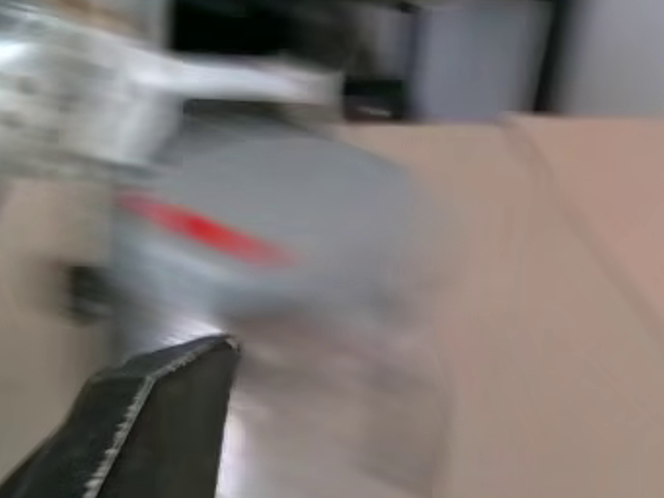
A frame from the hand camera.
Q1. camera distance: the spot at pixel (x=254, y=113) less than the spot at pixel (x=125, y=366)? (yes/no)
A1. No

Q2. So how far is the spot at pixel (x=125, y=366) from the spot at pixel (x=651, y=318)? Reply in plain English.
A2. Straight-line distance, the spot at pixel (x=125, y=366) to the spot at pixel (x=651, y=318): 40.9 centimetres.

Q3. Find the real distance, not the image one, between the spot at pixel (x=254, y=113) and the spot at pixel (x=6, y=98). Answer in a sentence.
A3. From the spot at pixel (x=254, y=113) to the spot at pixel (x=6, y=98) it is 13.9 centimetres.

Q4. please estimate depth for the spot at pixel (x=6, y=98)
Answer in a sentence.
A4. The spot at pixel (x=6, y=98) has a depth from the camera of 27.5 centimetres.

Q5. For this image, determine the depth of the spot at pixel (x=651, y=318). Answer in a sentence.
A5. The spot at pixel (x=651, y=318) sits 43.5 centimetres from the camera.

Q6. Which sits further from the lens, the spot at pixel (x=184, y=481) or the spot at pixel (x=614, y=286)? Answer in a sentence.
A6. Between the spot at pixel (x=614, y=286) and the spot at pixel (x=184, y=481), the object deeper in the scene is the spot at pixel (x=614, y=286).

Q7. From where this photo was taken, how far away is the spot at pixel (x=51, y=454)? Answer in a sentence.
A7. The spot at pixel (x=51, y=454) sits 6.8 centimetres from the camera.

